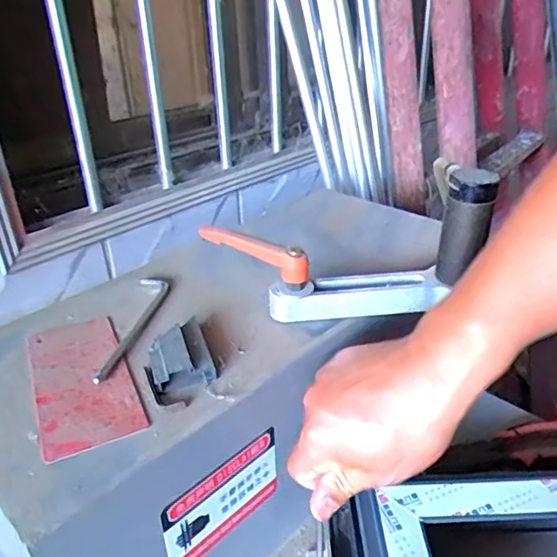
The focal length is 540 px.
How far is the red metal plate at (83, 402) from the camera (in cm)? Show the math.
Edges: (50, 329), (93, 449)
Real span: about 9.4 cm
Span in the image = sqrt((93 - 50)^2 + (449 - 329)^2) = 127 px
Distance = focal length * real span / span in the image = 540 * 9.4 / 127 = 40.0 cm
